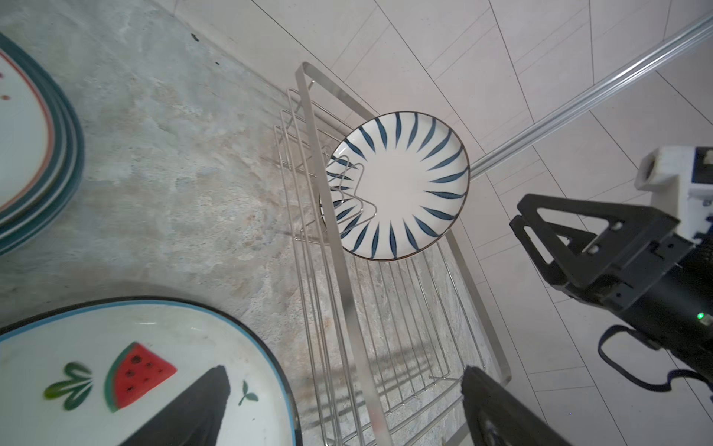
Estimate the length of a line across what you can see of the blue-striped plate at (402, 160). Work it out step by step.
Real size ≈ 19.7 cm
Edges: (384, 114), (417, 252)
Size in the image = √((417 − 384)² + (252 − 114)²) = 142 px
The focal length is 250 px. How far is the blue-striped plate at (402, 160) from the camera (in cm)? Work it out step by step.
Distance from the camera = focal length × real size ÷ size in the image = 250 × 19.7 ÷ 142 = 34.7 cm
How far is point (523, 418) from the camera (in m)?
0.066
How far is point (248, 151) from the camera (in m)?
0.335
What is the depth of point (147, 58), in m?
0.284
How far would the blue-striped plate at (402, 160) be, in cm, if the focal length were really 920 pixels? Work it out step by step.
Distance from the camera = focal length × real size ÷ size in the image = 920 × 19.7 ÷ 142 = 127.6 cm
